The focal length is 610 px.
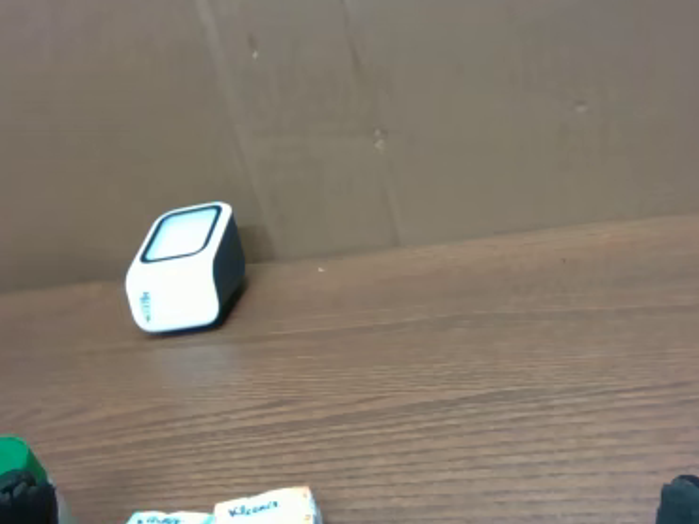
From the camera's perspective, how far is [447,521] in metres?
0.310

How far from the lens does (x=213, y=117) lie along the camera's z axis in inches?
25.63

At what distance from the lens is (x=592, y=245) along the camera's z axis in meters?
0.543

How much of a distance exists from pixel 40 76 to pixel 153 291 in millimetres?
308

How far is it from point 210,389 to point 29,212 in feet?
1.495

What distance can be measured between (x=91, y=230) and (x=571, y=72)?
58.3 centimetres

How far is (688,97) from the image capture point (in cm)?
51.7

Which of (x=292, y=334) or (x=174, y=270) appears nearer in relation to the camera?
(x=292, y=334)

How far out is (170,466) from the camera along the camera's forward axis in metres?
0.408

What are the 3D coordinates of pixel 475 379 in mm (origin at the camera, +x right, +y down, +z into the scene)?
(86, 80, 410)

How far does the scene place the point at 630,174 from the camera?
1.833 ft

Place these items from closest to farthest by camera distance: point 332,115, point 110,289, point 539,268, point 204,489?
point 204,489, point 539,268, point 332,115, point 110,289

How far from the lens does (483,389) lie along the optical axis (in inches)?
15.76

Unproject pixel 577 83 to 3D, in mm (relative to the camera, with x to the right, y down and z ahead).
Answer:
(201, -157, 537)

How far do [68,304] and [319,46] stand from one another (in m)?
0.422

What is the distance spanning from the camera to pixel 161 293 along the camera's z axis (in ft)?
1.864

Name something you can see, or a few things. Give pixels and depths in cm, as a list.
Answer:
- cardboard wall [526, 74]: 54.5 cm

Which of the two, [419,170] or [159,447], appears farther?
[419,170]
